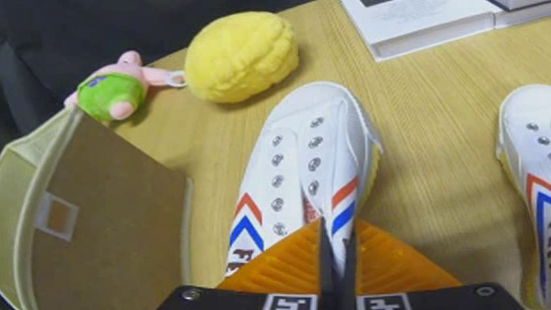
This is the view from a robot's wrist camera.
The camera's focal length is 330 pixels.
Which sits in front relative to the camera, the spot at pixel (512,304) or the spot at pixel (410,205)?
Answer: The spot at pixel (512,304) is in front.
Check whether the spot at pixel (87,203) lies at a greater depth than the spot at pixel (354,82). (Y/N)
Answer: N
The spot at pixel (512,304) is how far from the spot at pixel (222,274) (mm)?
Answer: Just about 239 mm.
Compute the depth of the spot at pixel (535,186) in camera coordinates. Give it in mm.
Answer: 151 mm from the camera.
